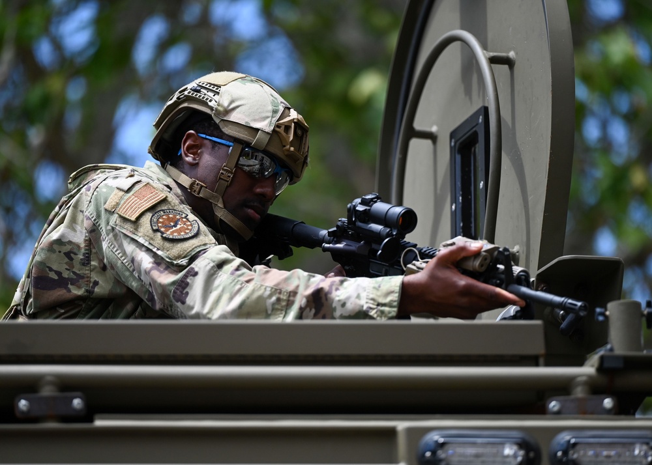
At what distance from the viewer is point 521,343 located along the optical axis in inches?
169

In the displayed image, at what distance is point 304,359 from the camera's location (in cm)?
425

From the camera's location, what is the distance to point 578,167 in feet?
67.1

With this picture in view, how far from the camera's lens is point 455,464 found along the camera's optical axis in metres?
3.59

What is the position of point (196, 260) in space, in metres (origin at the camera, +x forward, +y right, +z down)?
(5.55, -0.39, 0.09)

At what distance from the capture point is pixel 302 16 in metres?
25.0

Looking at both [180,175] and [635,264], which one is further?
[635,264]

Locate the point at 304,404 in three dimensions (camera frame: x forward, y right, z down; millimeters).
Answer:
(4184, -48, 392)

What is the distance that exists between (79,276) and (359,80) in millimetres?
13114

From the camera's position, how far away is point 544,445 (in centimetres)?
368

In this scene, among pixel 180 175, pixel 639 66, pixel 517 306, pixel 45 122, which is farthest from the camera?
pixel 45 122

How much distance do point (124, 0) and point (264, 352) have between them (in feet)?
57.8

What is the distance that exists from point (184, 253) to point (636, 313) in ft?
5.63

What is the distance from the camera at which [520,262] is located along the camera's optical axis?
637 centimetres

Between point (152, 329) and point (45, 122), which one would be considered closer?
point (152, 329)

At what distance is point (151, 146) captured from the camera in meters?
7.62

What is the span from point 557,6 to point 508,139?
848mm

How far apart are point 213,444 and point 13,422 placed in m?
0.86

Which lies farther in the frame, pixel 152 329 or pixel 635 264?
pixel 635 264

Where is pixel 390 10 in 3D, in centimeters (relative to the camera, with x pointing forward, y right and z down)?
(2364, 83, -286)

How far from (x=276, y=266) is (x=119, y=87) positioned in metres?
4.73

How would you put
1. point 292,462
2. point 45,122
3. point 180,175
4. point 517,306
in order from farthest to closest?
1. point 45,122
2. point 180,175
3. point 517,306
4. point 292,462

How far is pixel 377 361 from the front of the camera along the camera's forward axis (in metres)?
4.29
